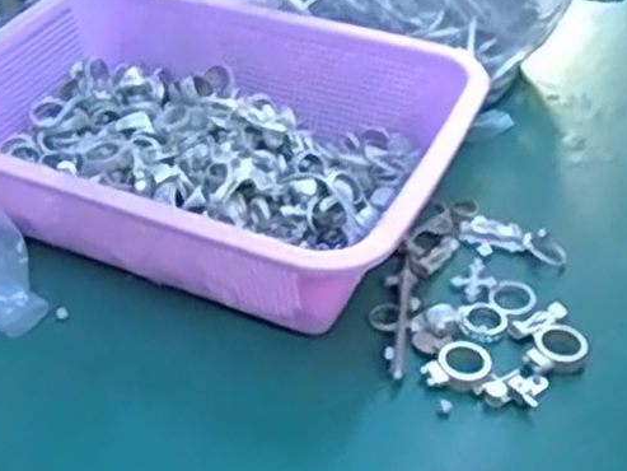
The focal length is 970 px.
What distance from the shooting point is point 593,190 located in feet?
2.07

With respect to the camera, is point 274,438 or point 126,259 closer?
point 274,438

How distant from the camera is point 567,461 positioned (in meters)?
0.47

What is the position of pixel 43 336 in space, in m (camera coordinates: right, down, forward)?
(-0.144, 0.054, 0.508)

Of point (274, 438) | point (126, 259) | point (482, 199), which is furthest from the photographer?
point (482, 199)

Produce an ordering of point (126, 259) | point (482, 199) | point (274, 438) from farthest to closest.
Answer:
point (482, 199) → point (126, 259) → point (274, 438)

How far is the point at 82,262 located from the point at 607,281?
297 millimetres

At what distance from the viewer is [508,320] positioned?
0.53m

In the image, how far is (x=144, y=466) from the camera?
0.45m

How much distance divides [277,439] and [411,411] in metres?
0.07

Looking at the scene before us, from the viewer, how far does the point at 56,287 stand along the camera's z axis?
1.753 ft

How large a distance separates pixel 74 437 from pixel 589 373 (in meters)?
0.26

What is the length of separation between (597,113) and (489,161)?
0.339ft

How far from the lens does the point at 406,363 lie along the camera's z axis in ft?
1.65

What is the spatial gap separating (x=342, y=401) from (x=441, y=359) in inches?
2.18

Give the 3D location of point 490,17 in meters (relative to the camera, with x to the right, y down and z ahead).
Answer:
(0.126, -0.157, 0.708)

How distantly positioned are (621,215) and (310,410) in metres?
0.25

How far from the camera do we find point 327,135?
635 mm

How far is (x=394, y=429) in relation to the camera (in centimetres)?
47.4

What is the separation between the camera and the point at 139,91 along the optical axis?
0.63 metres

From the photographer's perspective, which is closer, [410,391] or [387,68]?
[410,391]

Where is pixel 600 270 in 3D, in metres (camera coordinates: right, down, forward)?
(0.162, 0.020, 0.570)

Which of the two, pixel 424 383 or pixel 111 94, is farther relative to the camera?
pixel 111 94
